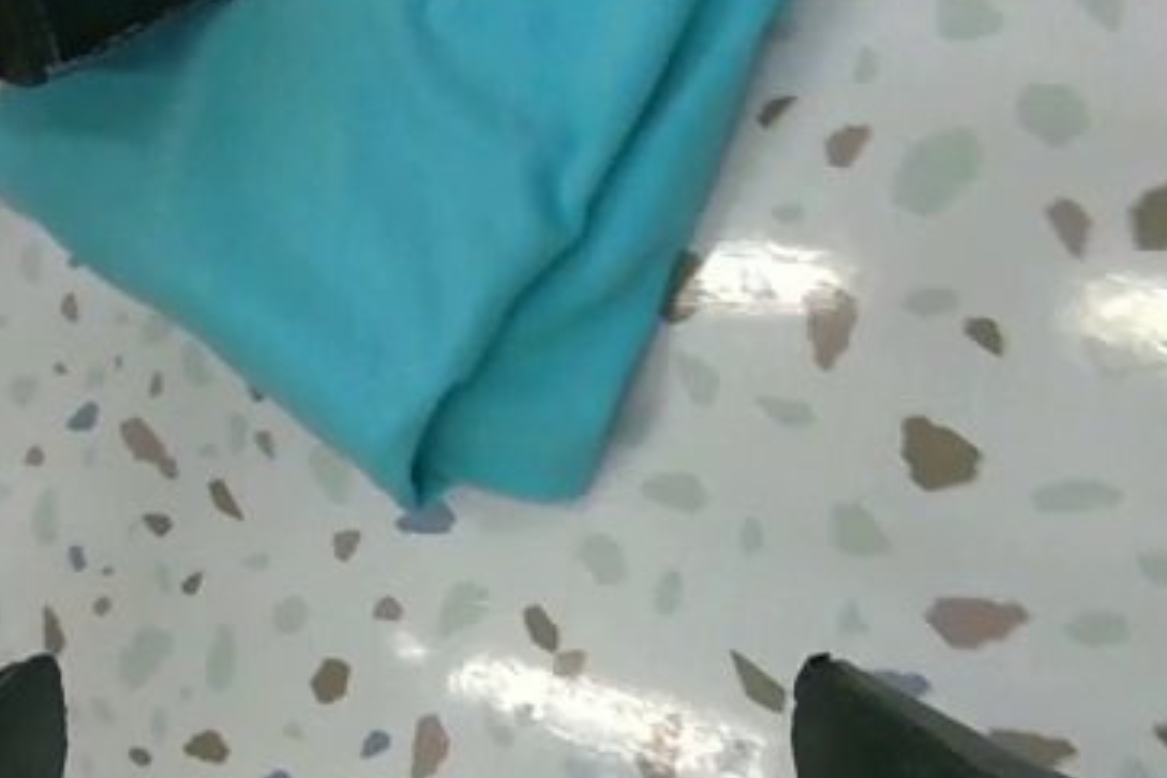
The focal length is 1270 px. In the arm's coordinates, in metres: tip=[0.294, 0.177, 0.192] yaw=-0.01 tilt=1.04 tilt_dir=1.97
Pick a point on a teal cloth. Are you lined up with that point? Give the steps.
Teal cloth: pixel (406, 175)
Spot straight below the gripper: (860, 638)
Gap right in the picture ~ -0.100 m
Gap up in the picture ~ 0.117 m
Picture right, in the arm's axes = (cos(yaw), sin(yaw)) = (cos(-0.01), sin(-0.01)) = (1.000, -0.010)
Picture up, in the arm's axes = (-sin(yaw), cos(yaw)) = (0.010, 1.000)
Move = gap right * picture right + gap up * picture up = -0.100 * (1.000, -0.010) + 0.117 * (0.010, 1.000) = (-0.099, 0.118) m
Target = tip + move = (0.294, 0.177) + (-0.099, 0.118) = (0.195, 0.295) m
Length of the move = sqrt((-0.099)**2 + 0.118**2) = 0.154 m
Lined up (within 0.02 m)? 0.154 >= 0.02, so no
